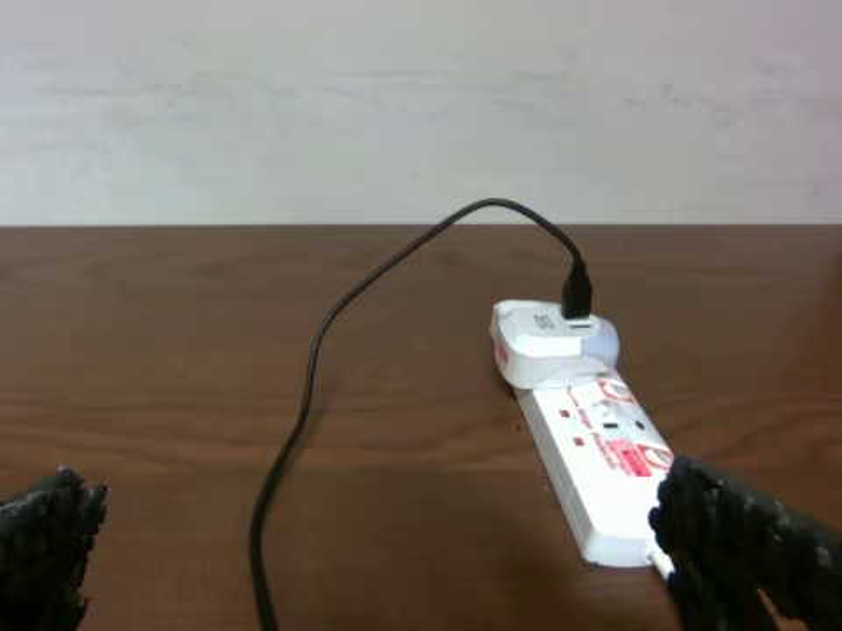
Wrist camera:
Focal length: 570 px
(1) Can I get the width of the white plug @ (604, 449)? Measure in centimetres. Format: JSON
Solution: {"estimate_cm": 6.6}
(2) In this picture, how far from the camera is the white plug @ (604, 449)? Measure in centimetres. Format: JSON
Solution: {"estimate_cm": 29.8}
